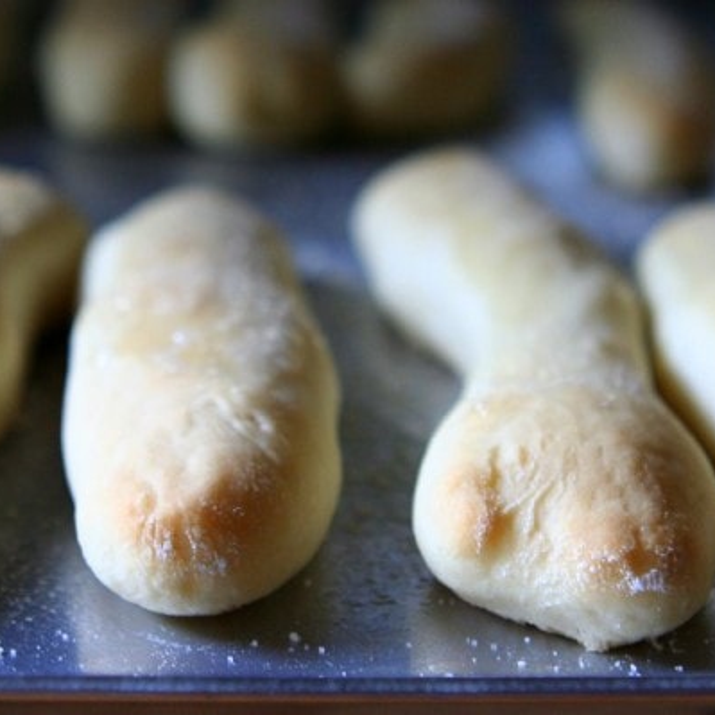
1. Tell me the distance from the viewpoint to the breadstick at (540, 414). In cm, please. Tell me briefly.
The breadstick at (540, 414) has a depth from the camera of 37.1 cm.
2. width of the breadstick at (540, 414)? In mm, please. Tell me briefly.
The breadstick at (540, 414) measures 45 mm across.
